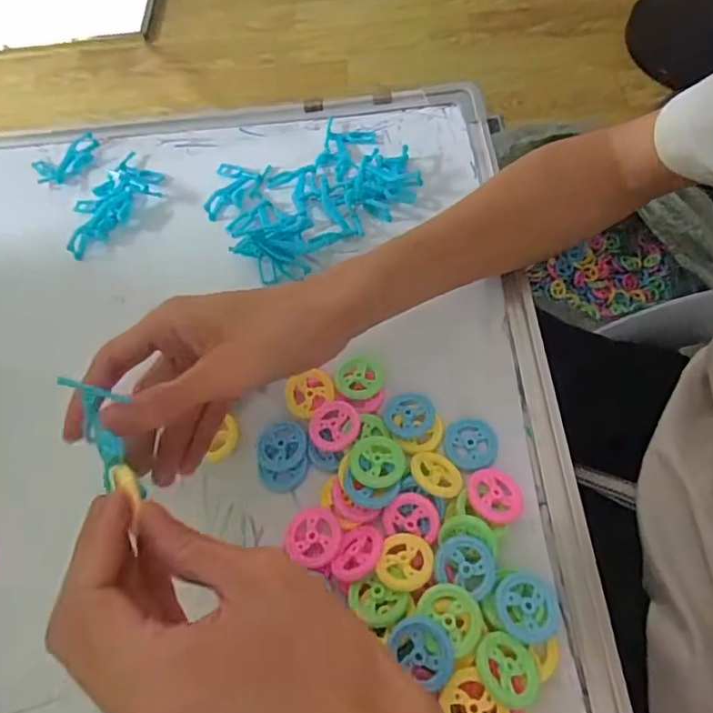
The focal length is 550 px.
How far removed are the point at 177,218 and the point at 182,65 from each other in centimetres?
102.7

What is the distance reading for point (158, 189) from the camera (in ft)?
1.42

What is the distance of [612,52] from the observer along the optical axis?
1.16m

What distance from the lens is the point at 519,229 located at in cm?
32.4

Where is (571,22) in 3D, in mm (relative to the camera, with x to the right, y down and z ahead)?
(513, -799, 1212)

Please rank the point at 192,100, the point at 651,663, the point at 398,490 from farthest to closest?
the point at 192,100 → the point at 651,663 → the point at 398,490

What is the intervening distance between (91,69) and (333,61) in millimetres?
588

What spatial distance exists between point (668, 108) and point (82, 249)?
1.342 feet

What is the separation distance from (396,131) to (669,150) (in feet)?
0.70

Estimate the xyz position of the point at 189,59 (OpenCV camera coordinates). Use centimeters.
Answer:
(-41.8, -74.7, 131.5)

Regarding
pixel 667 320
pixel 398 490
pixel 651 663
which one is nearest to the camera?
pixel 398 490

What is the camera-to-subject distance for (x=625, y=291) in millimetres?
883

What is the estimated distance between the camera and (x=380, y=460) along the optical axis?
0.30m

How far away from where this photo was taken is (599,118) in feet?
3.59

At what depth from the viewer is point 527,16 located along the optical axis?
1.23 metres

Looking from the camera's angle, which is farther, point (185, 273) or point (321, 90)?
point (321, 90)

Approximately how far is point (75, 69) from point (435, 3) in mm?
898

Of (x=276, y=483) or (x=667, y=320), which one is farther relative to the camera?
(x=667, y=320)

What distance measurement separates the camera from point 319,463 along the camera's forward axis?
32.8 cm

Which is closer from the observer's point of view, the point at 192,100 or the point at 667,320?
the point at 667,320

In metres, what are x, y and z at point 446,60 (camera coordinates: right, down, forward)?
(0.207, -0.689, 1.198)

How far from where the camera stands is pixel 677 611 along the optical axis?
1.128 feet

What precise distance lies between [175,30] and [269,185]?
118.2 cm
